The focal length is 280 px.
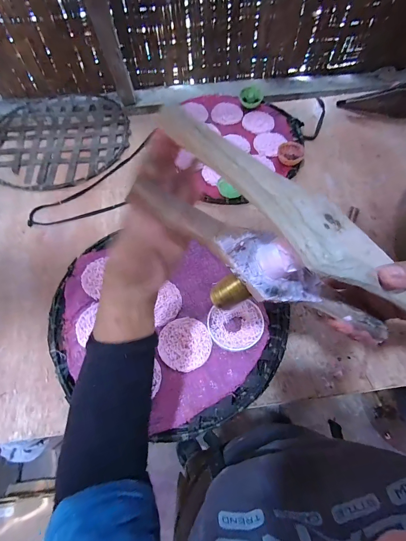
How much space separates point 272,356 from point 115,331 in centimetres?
25.4

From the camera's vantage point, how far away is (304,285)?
25.7 centimetres

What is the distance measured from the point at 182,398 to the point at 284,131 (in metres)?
0.64

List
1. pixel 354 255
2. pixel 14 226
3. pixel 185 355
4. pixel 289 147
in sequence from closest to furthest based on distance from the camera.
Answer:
pixel 354 255 → pixel 185 355 → pixel 14 226 → pixel 289 147

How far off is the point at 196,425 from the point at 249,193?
0.32 meters

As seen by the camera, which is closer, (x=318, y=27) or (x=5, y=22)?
(x=5, y=22)

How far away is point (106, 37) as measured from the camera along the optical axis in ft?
2.13

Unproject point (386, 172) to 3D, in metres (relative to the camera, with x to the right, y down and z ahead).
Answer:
(0.428, -0.228, 0.653)

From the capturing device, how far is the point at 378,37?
0.76m

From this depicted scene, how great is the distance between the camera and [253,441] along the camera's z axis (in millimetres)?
448

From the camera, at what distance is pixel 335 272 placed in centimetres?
20.1

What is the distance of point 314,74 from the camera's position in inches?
32.82

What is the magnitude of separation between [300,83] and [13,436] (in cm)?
105.4

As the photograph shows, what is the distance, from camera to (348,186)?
25.26 inches

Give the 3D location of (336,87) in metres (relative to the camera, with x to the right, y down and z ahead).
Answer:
(0.392, -0.538, 0.827)

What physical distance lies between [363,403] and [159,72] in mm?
1425

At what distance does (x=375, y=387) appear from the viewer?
43.8 cm

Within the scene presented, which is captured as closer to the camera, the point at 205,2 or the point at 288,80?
the point at 205,2

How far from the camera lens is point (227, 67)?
80.8cm

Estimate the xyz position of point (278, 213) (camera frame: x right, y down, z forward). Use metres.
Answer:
(0.052, -0.040, 0.194)

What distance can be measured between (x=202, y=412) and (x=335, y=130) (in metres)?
0.70

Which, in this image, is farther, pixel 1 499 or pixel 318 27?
pixel 1 499

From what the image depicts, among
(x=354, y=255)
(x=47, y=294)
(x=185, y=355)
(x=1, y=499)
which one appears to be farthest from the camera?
(x=1, y=499)
